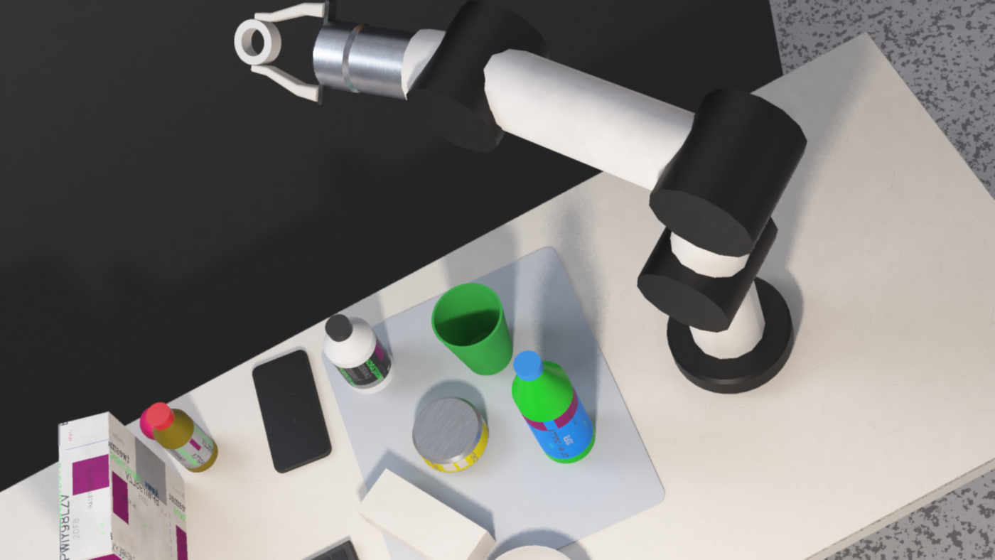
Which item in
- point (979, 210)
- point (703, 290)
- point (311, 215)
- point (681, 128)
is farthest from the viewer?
point (311, 215)

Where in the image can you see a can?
[450, 434]

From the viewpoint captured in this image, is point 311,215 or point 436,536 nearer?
point 436,536

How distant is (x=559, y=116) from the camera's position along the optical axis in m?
1.70

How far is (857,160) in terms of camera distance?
206.1 centimetres

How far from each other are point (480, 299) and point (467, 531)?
0.912 ft

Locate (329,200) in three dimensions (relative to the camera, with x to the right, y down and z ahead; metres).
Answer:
(-0.250, -0.118, 2.548)

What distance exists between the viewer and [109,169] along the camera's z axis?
2301mm

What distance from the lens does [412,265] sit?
276.6 centimetres

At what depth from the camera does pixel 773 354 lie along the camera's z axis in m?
1.93

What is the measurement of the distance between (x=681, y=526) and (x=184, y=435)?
59.0cm

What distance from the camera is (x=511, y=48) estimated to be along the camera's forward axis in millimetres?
1772

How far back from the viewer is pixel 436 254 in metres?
2.77

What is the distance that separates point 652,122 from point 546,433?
420 millimetres

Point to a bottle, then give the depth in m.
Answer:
(182, 437), 2.014 m

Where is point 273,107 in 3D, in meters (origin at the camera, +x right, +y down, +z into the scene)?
(-0.305, -0.235, 2.340)

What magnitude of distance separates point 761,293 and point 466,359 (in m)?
0.35

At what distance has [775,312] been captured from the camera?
195.5 cm

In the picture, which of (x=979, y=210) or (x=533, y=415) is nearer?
(x=533, y=415)
